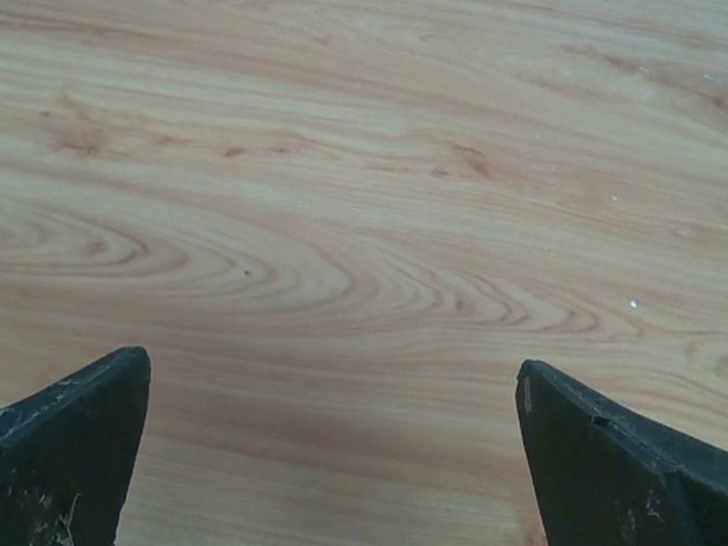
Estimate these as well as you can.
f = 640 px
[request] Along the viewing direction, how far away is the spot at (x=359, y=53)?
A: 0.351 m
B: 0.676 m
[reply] A
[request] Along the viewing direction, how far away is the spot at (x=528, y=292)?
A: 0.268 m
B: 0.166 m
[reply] A
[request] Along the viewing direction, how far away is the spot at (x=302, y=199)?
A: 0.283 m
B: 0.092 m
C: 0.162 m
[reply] A
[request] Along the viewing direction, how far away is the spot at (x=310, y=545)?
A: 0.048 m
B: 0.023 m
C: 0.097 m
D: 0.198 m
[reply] D
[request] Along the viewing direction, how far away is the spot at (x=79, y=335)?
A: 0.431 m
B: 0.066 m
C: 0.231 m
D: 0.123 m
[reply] C
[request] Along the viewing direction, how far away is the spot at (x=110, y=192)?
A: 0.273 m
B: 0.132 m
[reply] A
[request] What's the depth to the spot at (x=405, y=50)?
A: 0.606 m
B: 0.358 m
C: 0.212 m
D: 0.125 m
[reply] B
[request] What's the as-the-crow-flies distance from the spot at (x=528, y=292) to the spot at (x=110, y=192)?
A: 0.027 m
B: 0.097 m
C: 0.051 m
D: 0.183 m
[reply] D
